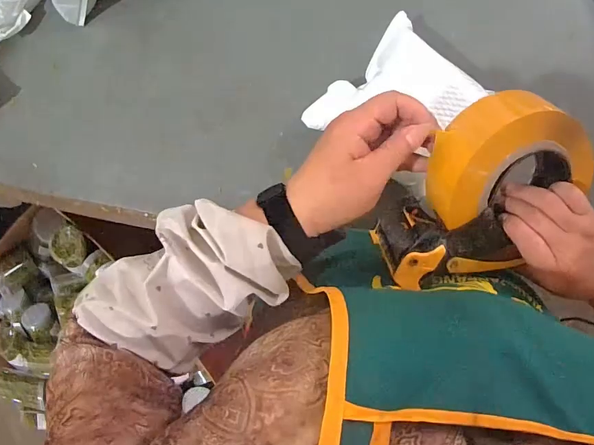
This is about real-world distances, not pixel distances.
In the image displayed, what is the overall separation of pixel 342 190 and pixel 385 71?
27.6 cm

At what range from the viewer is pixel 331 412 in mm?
187

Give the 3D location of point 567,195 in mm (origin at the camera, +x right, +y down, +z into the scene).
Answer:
(212, -16, 284)

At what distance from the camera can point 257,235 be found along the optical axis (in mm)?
293

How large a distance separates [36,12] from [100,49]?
0.183m

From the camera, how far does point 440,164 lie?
0.303 m

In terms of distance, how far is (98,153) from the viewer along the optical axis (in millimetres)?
609

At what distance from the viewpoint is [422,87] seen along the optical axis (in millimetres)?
495

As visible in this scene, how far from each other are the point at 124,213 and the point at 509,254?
0.554m

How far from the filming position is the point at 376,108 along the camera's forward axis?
291mm

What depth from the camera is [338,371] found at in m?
0.205

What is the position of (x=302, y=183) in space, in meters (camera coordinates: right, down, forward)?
(0.004, -0.028, 0.302)

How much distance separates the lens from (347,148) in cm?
28.9

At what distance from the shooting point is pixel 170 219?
1.062 ft

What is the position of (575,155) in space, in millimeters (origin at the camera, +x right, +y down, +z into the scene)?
(224, -48, 284)
